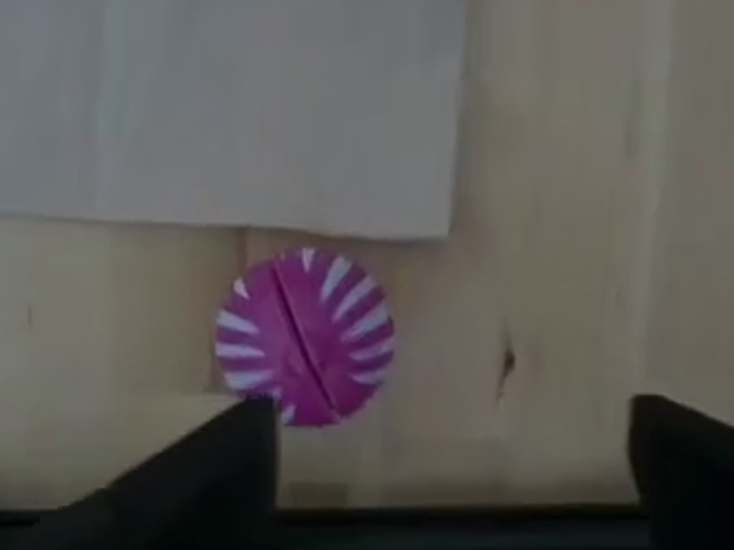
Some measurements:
Range to the magenta ribbed ball @ column 304, row 335? Use cm. No need to be exact.

~21 centimeters

If you want to line up with the magenta ribbed ball @ column 304, row 335, is it a left or a right move?

left

